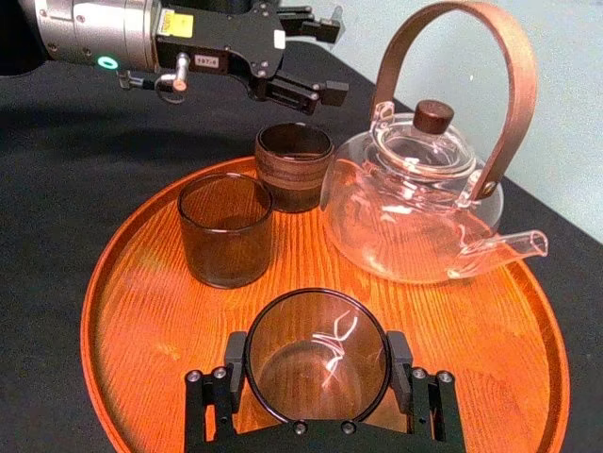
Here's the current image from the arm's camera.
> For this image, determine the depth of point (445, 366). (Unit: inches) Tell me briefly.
From the lens, point (445, 366) is about 9.6 in away.
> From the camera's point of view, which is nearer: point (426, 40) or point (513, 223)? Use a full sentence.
Comparing how far point (426, 40) and point (513, 223) are from the camera, the nearer is point (513, 223).
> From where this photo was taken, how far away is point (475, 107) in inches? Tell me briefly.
The photo places point (475, 107) at a depth of 18.4 in.
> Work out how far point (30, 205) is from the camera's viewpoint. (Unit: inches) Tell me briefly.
The z-distance from the camera to point (30, 205) is 12.8 in.
